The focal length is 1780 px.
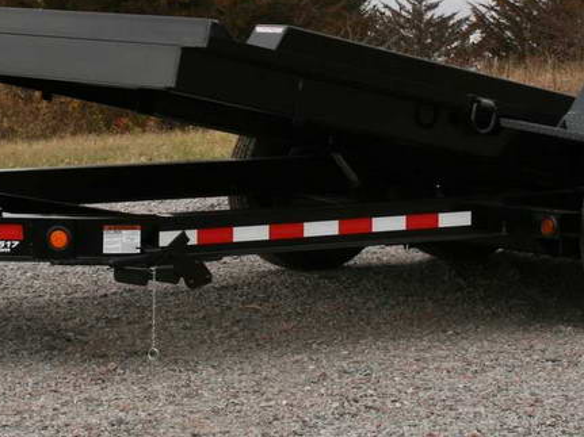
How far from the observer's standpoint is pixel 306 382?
6.18 metres

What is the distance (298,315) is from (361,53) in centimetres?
150

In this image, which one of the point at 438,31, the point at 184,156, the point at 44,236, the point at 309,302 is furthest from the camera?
the point at 438,31

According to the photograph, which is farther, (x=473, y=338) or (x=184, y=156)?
(x=184, y=156)

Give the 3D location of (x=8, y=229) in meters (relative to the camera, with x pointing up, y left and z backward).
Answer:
(-0.04, 0.96, -6.12)

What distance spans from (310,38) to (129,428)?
5.05 feet

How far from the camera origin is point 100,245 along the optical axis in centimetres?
618

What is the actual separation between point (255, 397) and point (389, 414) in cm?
51

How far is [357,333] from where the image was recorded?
23.2 feet

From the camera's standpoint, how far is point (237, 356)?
663 cm

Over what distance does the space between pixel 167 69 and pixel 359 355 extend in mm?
1434

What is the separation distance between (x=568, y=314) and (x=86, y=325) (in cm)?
200

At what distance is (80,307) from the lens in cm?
756

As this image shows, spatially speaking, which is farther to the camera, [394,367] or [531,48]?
[531,48]

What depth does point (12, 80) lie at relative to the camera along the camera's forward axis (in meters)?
6.69

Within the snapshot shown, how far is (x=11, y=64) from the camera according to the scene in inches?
248

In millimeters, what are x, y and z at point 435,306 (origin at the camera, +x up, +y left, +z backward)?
(-379, -619, -7657)

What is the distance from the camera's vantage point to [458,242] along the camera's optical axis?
802 cm

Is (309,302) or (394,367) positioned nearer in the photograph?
(394,367)

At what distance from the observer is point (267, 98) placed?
20.1 feet

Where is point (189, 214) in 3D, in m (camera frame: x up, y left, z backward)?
(0.01, 0.36, -6.30)

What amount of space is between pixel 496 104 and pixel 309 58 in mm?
924

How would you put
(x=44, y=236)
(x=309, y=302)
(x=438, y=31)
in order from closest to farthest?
(x=44, y=236) < (x=309, y=302) < (x=438, y=31)
